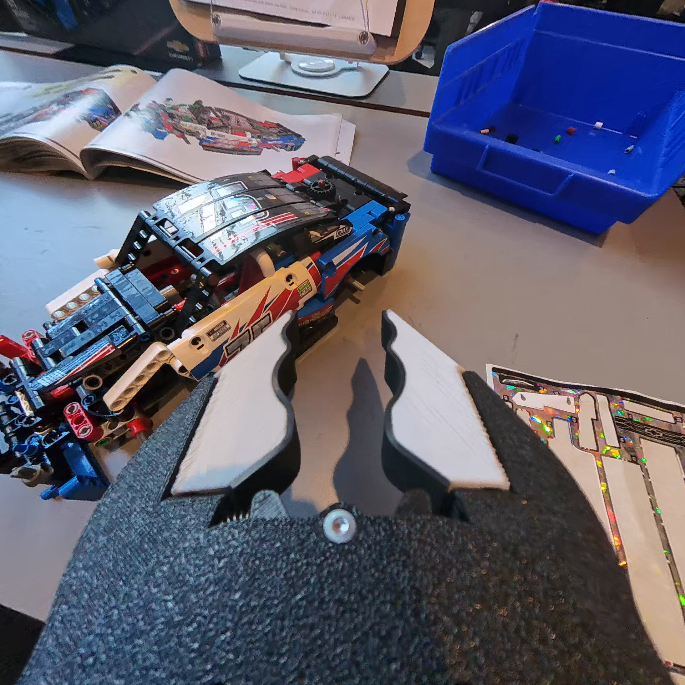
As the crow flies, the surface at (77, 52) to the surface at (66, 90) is 11 in.
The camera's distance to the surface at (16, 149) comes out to 11 in.
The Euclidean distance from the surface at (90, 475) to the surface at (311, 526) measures 6 in.
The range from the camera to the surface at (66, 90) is 14 in.
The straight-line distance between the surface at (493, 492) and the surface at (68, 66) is 31 in.
